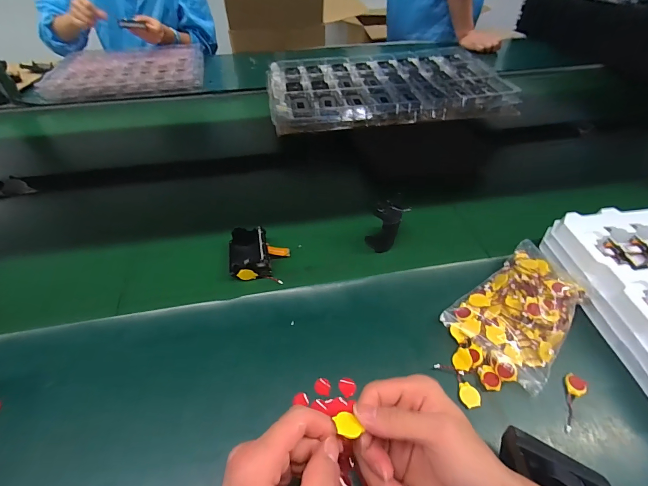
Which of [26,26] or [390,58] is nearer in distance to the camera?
[390,58]

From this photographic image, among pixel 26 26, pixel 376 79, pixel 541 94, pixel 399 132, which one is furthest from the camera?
pixel 541 94

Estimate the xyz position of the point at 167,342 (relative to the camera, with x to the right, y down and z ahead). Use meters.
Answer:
(-0.172, 0.109, 0.363)

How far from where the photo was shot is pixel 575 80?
1163mm

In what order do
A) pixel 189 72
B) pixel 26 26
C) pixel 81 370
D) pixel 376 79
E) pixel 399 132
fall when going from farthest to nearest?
1. pixel 26 26
2. pixel 189 72
3. pixel 376 79
4. pixel 399 132
5. pixel 81 370

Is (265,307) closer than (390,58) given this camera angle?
Yes

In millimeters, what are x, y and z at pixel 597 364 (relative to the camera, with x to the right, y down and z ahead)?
(306, 136, 372)

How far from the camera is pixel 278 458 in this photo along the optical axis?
0.208 meters

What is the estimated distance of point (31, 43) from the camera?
100.5 centimetres

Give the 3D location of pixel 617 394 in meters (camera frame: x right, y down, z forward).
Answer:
(0.314, 0.162, 0.355)

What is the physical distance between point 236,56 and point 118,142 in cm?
46.1

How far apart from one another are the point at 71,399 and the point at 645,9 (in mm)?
1600

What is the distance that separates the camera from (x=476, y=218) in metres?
0.541

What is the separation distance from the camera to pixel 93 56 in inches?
36.97

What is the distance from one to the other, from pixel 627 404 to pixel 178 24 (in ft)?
4.589

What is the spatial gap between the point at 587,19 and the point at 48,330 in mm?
1571

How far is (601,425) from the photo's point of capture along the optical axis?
32.8 centimetres

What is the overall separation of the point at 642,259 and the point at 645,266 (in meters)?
0.022

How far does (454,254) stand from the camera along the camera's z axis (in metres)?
0.486

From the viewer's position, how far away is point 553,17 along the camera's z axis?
112.4 cm

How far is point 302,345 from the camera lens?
384mm

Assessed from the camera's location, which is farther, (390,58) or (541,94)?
(541,94)

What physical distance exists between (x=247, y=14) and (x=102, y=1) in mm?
432
